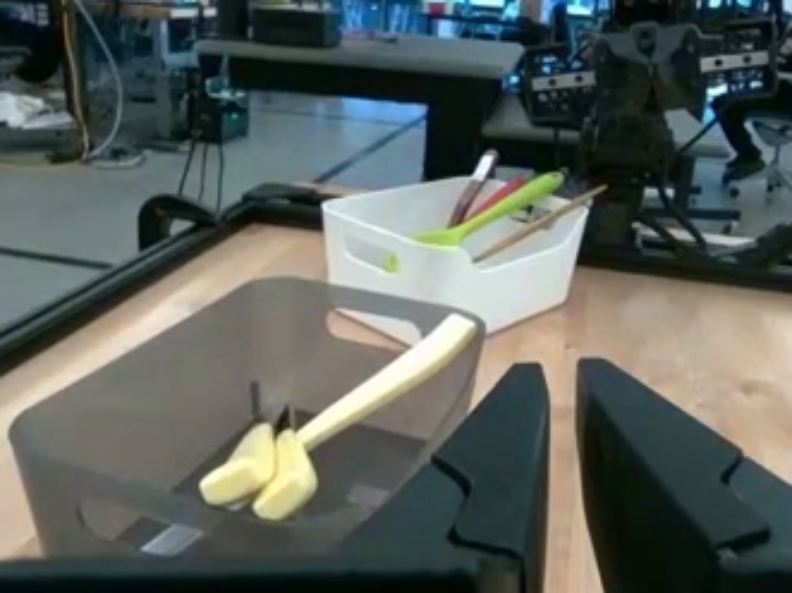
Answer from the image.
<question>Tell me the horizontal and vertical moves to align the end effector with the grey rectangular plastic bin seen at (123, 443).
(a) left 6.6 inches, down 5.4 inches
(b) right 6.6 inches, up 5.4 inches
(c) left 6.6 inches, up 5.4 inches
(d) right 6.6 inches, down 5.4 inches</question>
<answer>a</answer>
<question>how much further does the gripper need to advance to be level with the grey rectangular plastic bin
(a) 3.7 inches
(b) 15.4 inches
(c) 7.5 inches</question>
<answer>c</answer>
